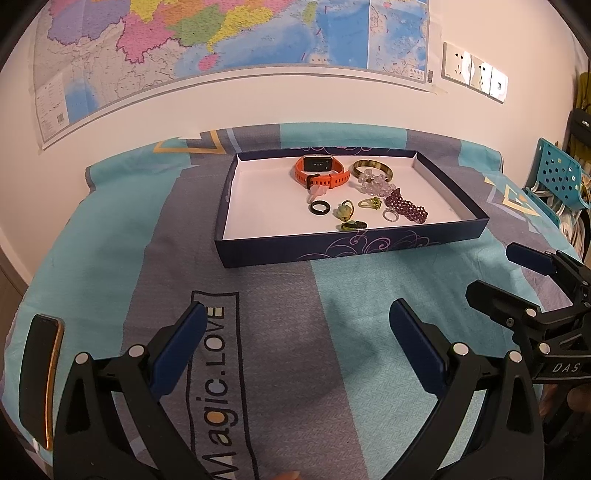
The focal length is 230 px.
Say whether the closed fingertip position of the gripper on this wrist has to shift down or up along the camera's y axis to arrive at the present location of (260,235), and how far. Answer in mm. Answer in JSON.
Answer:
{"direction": "up", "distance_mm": 37}

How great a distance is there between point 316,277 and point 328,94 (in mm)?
334

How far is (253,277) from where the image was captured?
186 mm

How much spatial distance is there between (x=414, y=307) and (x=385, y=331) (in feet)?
0.12

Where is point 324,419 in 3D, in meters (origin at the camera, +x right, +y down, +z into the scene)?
(0.017, 0.111, 0.105)

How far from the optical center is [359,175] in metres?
0.30

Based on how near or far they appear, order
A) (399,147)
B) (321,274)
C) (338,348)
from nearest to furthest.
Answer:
(338,348)
(321,274)
(399,147)

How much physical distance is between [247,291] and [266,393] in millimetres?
83

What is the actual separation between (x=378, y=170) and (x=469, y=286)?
26.0 centimetres

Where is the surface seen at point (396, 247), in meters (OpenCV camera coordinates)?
(0.095, 0.009, 0.203)

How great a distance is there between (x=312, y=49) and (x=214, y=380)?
0.45 meters

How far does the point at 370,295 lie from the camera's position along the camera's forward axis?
0.17m

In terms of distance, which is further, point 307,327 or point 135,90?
point 135,90

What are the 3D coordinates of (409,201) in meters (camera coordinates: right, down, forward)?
(0.134, -0.044, 0.246)

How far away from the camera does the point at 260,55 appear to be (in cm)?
28.4

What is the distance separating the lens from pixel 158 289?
17.1 centimetres

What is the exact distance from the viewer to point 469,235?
0.693 feet

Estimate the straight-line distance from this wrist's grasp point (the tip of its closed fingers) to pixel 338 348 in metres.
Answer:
0.05

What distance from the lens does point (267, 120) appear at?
36.8 cm

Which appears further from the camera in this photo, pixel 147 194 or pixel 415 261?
pixel 147 194

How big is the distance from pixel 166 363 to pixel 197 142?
15.22 inches

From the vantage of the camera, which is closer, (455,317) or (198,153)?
(455,317)

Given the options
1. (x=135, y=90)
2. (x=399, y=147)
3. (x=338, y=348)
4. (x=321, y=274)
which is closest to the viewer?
(x=338, y=348)

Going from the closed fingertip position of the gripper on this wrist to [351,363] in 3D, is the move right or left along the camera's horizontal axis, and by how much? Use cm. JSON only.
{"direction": "right", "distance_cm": 3.6}

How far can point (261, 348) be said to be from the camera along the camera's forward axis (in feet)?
0.47

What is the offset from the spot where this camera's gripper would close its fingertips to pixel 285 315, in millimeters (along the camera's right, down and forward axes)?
(-9, 23, 31)

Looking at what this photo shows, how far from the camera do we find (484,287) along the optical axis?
100 mm
